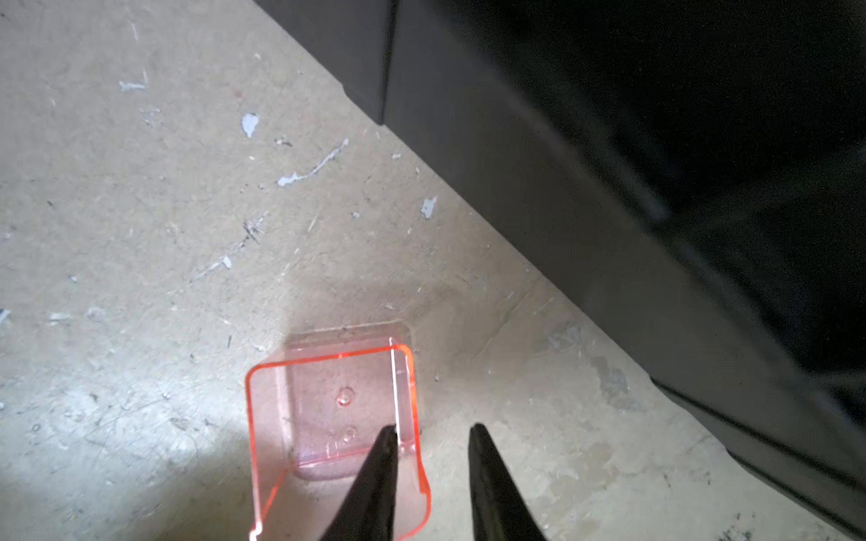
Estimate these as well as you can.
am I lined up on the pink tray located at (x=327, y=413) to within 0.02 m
No
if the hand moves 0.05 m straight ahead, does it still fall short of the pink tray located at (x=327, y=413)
No
